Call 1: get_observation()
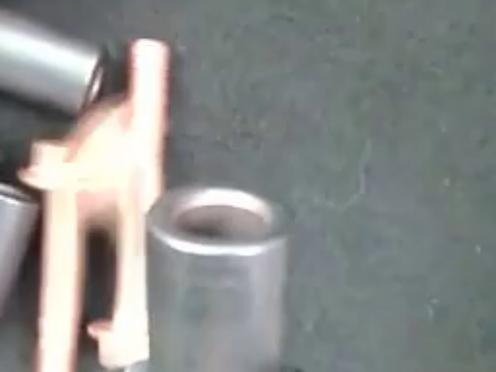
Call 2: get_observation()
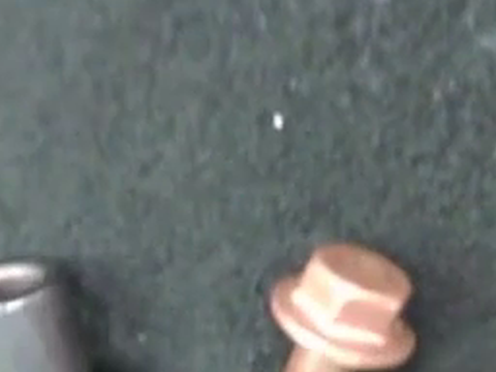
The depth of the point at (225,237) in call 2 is 12.2 cm.
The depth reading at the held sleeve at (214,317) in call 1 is 11.4 cm.
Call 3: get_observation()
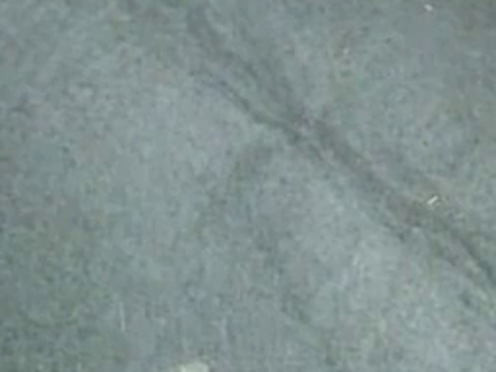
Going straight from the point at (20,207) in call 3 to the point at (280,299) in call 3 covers 5.4 cm.
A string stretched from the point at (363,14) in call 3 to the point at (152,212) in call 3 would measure 7.7 cm.
